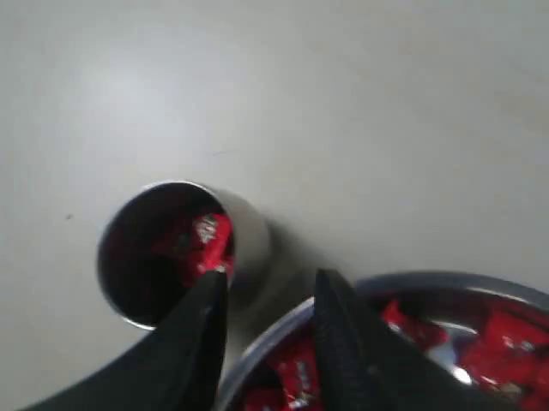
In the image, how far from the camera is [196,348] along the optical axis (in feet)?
0.256

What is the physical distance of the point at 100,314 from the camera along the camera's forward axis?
26.8 cm

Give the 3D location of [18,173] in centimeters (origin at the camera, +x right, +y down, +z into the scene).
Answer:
(-18.0, -1.0, 30.1)

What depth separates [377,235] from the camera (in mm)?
238

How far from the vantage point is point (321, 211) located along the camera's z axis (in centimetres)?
24.8

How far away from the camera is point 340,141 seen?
25.2 cm

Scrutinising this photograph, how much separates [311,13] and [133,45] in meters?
0.126

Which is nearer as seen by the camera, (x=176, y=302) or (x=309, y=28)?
(x=176, y=302)

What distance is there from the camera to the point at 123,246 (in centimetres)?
20.0

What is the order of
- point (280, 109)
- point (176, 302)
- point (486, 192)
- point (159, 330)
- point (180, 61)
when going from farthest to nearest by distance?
point (180, 61), point (280, 109), point (486, 192), point (176, 302), point (159, 330)

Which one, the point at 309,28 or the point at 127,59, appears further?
the point at 127,59

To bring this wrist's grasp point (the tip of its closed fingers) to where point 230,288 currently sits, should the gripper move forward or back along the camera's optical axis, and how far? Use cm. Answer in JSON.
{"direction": "forward", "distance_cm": 5.5}

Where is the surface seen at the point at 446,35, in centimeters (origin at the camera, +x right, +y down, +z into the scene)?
(10.1, -8.9, 24.8)

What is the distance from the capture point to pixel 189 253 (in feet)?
0.708

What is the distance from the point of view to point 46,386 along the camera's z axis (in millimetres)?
268

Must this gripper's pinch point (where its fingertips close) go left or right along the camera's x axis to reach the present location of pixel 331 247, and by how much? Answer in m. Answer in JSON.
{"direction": "right", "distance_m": 0.034}

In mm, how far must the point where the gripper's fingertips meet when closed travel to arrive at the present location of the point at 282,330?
92

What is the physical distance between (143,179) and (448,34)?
8.14 inches

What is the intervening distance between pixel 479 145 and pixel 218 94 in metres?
0.159

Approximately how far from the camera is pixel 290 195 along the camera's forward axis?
0.254 meters

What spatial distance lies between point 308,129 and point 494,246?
12.0cm

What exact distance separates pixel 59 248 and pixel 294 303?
16.1cm

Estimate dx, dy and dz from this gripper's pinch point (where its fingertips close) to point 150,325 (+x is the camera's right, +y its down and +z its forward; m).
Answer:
(-0.051, 0.026, 0.059)

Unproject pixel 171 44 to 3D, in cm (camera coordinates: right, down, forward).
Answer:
(-7.0, -9.9, 29.1)

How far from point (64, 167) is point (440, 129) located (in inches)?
9.62

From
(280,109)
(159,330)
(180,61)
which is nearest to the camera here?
(159,330)

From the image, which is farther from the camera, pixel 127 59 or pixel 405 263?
pixel 127 59
